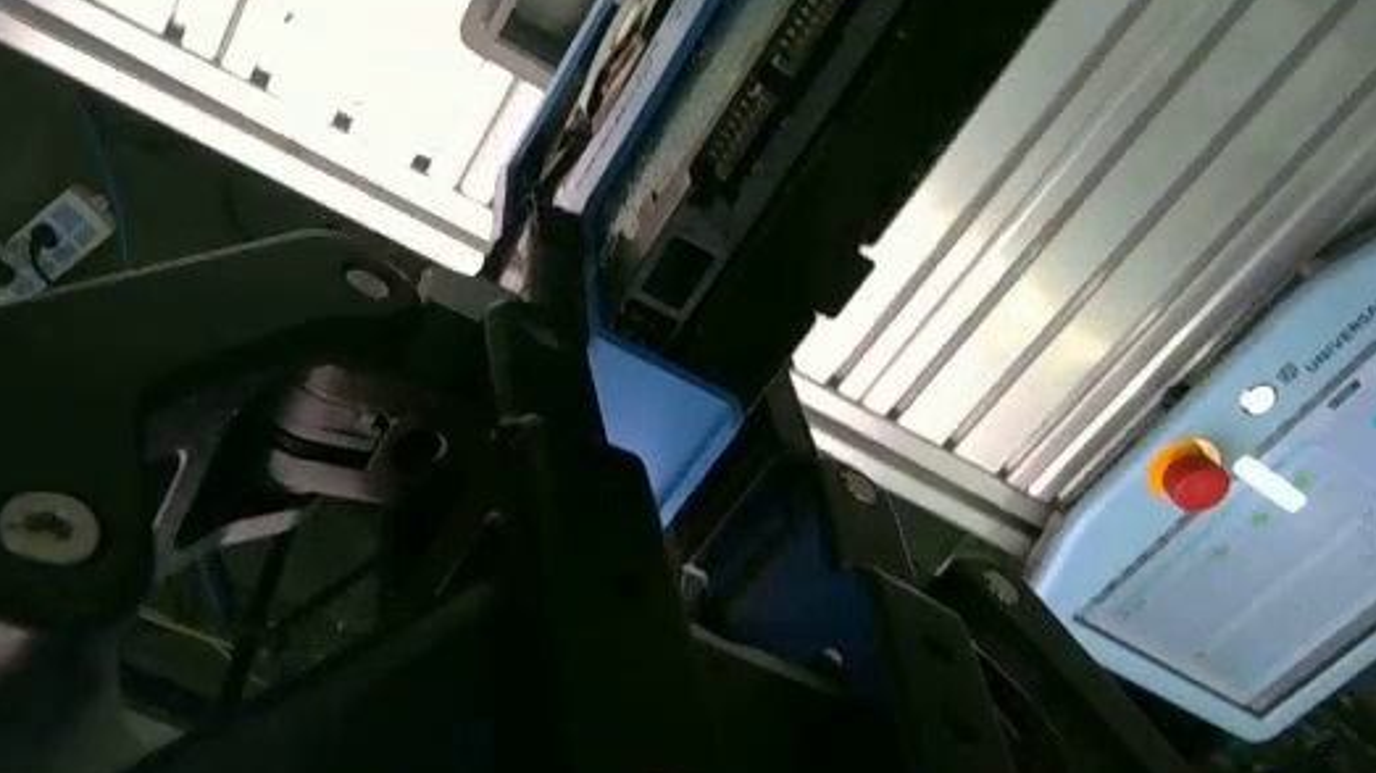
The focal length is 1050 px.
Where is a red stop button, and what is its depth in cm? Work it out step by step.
Position in the image: (1190, 471)
Opposite edges: (1173, 502), (1210, 441)
Size in the image = √((1210 − 1173)² + (502 − 441)²) = 71 px
True size ≈ 3.8 cm
Depth = focal length × true size ÷ size in the image = 1050 × 3.8 ÷ 71 = 56.2 cm
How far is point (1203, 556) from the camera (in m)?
0.569
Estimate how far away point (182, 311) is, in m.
0.091
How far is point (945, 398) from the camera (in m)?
0.553
